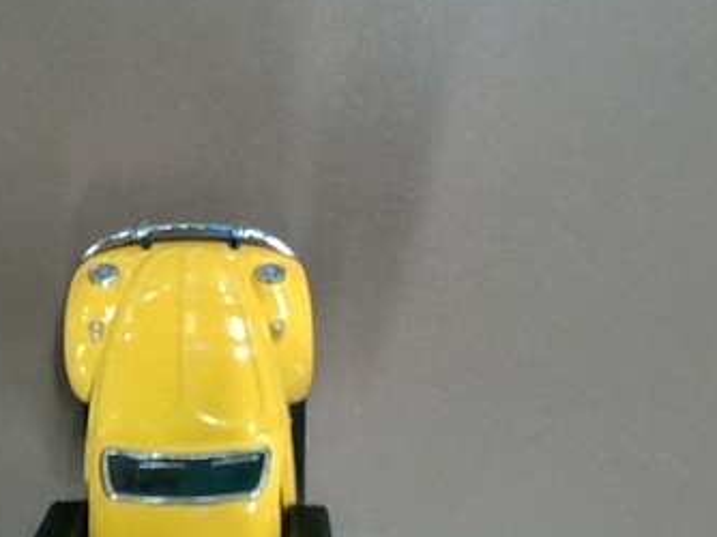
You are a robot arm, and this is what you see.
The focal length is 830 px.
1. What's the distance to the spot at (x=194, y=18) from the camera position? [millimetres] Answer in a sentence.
Relative to the camera, the spot at (x=194, y=18) sits at a depth of 149 mm.
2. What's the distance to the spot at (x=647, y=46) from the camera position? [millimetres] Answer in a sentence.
Relative to the camera, the spot at (x=647, y=46) sits at a depth of 165 mm.
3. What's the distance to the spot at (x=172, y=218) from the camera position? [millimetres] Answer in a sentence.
Relative to the camera, the spot at (x=172, y=218) sits at a depth of 155 mm.
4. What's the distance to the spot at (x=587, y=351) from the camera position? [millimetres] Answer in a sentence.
Relative to the camera, the spot at (x=587, y=351) sits at a depth of 173 mm.
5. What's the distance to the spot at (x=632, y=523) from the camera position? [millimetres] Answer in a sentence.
Relative to the camera, the spot at (x=632, y=523) sits at a depth of 182 mm.
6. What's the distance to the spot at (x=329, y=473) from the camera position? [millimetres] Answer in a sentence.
Relative to the camera, the spot at (x=329, y=473) sits at a depth of 169 mm.
